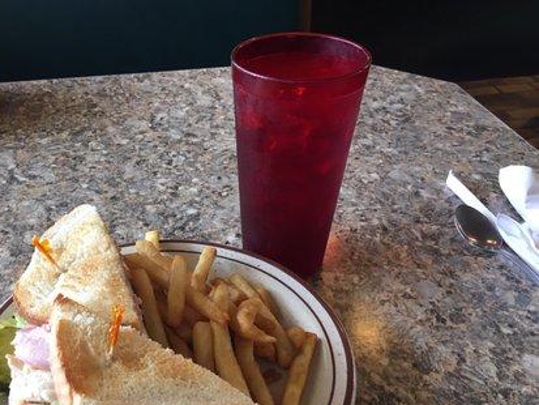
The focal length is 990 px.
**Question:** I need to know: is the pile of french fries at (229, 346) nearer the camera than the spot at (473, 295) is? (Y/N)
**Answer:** Y.

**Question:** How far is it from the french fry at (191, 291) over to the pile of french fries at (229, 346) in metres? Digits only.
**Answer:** 0.047

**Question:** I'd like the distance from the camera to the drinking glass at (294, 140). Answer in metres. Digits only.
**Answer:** 0.647

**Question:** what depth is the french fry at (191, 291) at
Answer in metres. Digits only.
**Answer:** 0.629

